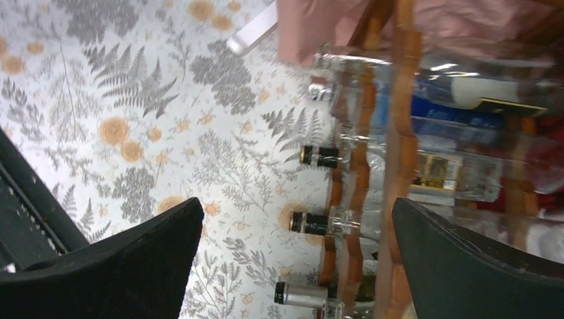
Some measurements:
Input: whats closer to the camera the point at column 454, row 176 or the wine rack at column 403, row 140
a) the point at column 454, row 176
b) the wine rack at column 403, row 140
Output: b)
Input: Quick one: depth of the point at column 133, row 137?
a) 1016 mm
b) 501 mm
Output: b)
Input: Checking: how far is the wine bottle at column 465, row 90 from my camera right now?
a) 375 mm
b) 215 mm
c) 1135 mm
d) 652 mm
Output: a)
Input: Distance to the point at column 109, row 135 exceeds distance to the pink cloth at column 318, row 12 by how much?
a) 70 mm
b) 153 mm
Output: a)
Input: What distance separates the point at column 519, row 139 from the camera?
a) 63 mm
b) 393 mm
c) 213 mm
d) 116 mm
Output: b)
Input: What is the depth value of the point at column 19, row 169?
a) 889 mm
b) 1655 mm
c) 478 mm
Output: c)
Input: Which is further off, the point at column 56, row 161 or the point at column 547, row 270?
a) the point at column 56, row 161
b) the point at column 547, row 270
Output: a)
